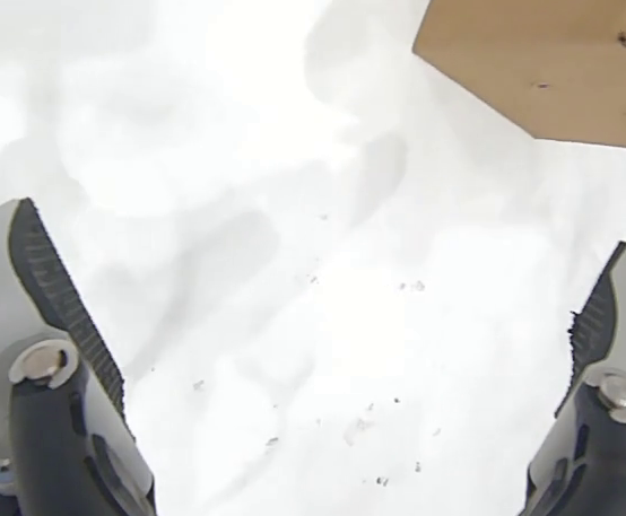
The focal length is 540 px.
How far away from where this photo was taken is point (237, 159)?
16.9 centimetres

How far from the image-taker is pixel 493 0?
162 millimetres

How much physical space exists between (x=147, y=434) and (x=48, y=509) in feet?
0.385

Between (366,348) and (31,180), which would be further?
(366,348)

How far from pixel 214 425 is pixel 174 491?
0.027 metres

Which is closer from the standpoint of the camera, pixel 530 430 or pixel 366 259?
pixel 366 259

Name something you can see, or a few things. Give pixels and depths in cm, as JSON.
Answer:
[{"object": "carton", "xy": [588, 2], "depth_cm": 13.3}]

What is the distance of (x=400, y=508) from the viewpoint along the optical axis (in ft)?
0.833

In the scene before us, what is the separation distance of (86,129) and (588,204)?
0.231 metres

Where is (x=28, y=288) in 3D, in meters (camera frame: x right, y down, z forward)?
(-0.044, 0.005, 0.085)

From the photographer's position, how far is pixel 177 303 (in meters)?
0.173

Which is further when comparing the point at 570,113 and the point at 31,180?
the point at 570,113

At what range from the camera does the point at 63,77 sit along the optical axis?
14.0 centimetres

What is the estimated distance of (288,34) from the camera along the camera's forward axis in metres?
0.166

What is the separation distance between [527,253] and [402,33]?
12.2 centimetres

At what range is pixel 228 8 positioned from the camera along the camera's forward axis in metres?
0.155

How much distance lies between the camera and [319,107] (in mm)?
178

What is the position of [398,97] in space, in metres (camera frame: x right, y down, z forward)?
(0.031, -0.058, 0.192)
